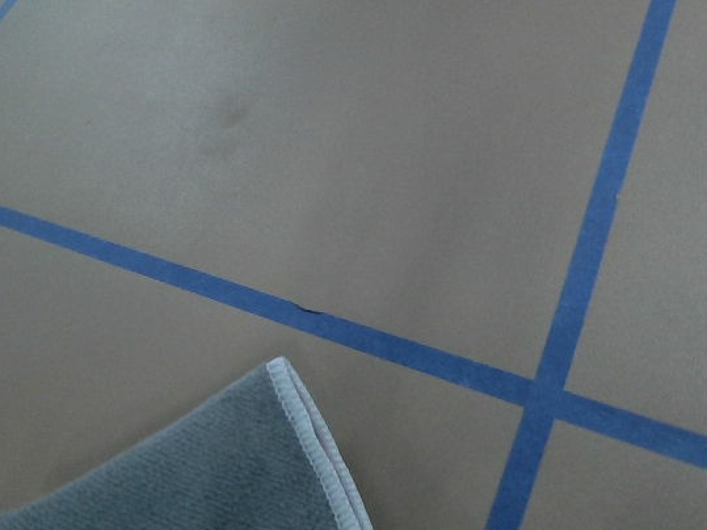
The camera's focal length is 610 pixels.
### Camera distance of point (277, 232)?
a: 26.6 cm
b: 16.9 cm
a

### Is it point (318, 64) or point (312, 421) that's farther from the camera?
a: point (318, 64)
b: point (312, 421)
a

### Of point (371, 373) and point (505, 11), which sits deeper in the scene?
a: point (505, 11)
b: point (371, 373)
a

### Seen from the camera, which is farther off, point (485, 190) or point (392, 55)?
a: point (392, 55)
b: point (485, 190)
a

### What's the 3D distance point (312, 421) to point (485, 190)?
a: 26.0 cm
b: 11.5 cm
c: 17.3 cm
b

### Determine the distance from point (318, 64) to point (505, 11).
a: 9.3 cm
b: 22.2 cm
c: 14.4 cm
a

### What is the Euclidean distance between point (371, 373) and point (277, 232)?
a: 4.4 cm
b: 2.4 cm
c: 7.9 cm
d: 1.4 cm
c

